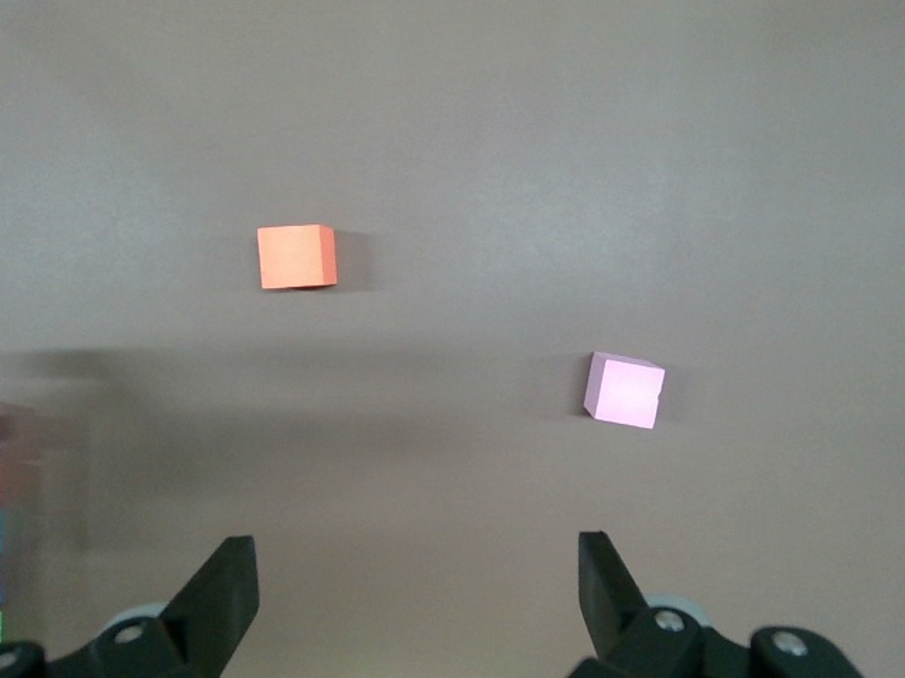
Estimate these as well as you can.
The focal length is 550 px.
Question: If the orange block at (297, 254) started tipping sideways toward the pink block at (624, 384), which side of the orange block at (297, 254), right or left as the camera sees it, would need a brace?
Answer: Right.

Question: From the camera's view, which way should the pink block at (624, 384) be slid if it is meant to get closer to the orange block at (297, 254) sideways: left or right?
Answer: Left.

